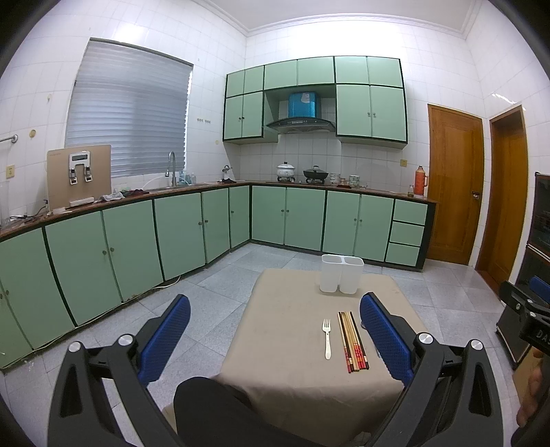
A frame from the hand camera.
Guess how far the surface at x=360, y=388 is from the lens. Around 33.9 centimeters
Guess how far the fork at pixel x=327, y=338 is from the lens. Around 50.2 centimeters
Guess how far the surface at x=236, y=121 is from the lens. Around 250.0 centimeters
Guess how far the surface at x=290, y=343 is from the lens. Around 49.0 centimeters
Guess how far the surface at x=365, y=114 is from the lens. Around 182.0 centimeters
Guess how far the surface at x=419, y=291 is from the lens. Around 154.6 centimeters
